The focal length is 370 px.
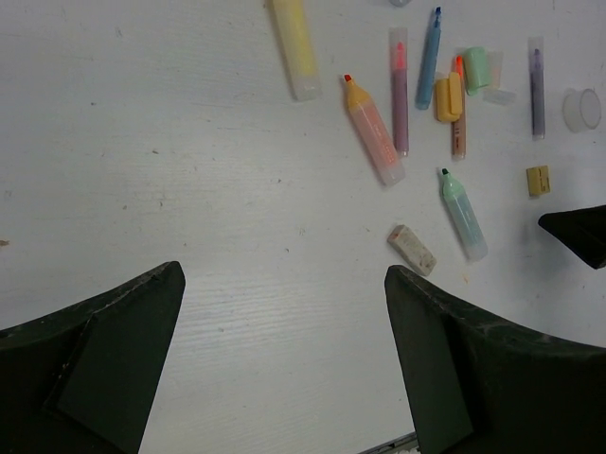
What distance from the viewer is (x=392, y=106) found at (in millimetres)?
346

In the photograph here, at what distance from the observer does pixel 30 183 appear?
0.737ft

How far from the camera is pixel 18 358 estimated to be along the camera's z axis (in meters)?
0.064

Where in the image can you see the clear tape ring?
(580, 109)

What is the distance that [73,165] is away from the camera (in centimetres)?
23.4

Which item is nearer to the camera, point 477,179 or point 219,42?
point 219,42

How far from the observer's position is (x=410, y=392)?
0.386 feet

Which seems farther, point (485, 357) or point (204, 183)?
point (204, 183)

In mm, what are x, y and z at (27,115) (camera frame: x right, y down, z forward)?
(-163, -70, 224)

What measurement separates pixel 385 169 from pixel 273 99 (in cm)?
11.6

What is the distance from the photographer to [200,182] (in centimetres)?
26.9

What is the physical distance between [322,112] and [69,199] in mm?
200

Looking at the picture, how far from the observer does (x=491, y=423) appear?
0.070m

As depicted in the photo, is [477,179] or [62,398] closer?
[62,398]

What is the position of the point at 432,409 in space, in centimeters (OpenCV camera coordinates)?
(3.7, 4.8, 10.0)

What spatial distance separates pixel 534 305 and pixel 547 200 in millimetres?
131

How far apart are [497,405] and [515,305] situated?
0.425m

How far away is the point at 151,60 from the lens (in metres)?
0.254
